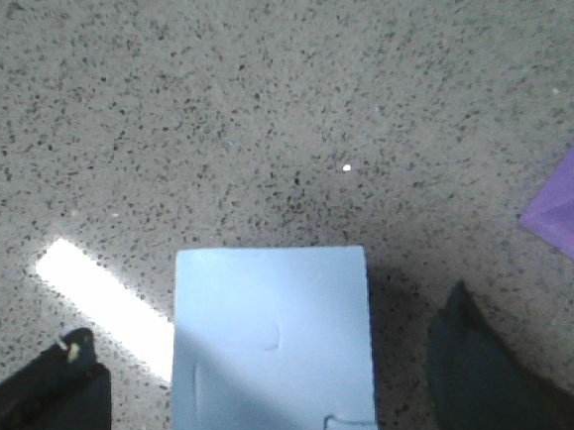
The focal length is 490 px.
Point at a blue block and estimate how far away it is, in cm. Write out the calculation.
Location: (273, 367)
Edges: (175, 353), (371, 350)
Size in pixels = √((371 - 175)² + (353 - 350)²) = 196 px
Actual size ≈ 6.1 cm
Depth = focal length × actual size / size in pixels = 490 × 6.1 / 196 = 15.2 cm
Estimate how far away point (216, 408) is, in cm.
14.9
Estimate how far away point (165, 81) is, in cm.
23.2
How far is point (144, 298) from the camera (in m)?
0.215
